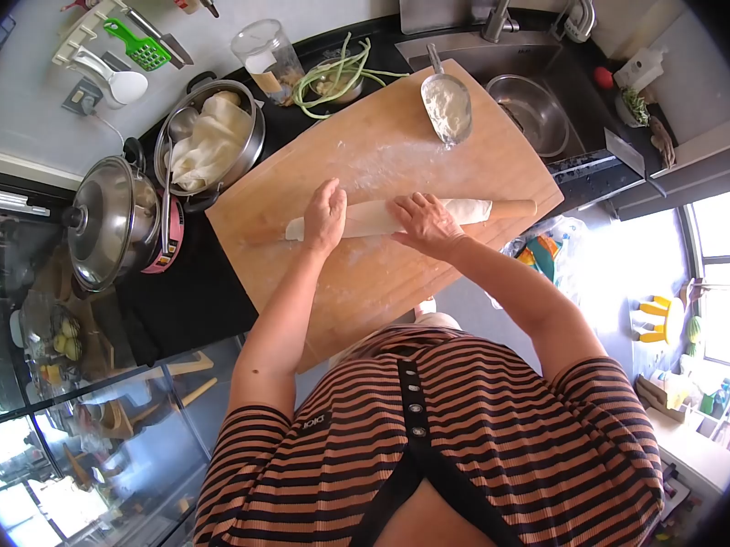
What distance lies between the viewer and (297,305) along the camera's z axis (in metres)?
0.36

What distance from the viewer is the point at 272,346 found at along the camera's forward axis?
0.32 metres

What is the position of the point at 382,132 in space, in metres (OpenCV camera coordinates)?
(0.036, -0.268, 0.490)

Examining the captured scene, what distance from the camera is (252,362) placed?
30.0cm

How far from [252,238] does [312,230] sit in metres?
0.17

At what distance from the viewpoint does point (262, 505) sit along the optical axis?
0.14 meters

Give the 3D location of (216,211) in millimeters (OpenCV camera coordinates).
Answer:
(-303, -128, 514)

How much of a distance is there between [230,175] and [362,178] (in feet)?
0.86

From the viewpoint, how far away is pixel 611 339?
1115 millimetres

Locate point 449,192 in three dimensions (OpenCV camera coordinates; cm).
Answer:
(15.5, -14.6, 48.3)

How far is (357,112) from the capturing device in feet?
1.63

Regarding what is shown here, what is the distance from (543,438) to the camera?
15.1 cm

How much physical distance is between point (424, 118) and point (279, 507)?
0.59 m

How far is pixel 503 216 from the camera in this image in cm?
46.9

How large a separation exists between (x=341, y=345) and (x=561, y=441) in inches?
15.98

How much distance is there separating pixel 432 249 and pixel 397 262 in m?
0.09

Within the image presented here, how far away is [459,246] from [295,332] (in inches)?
10.02

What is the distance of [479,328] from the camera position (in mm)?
1210
